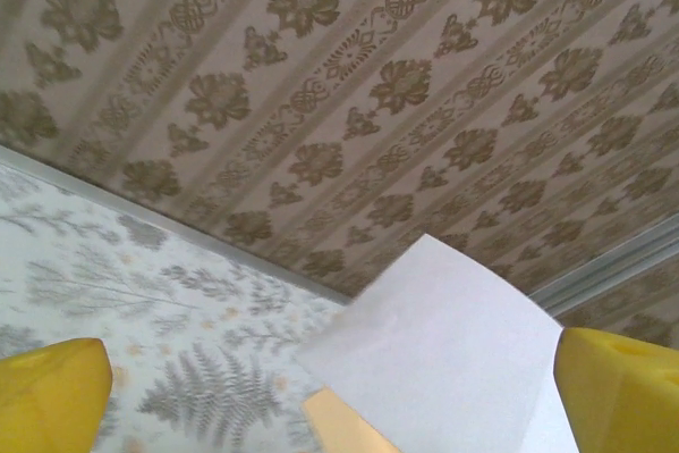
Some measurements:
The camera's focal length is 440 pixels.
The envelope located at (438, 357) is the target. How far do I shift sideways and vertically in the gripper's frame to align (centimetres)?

You'd move 4.8cm right and 7.1cm down.

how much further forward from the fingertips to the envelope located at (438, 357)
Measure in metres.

About 0.067m.

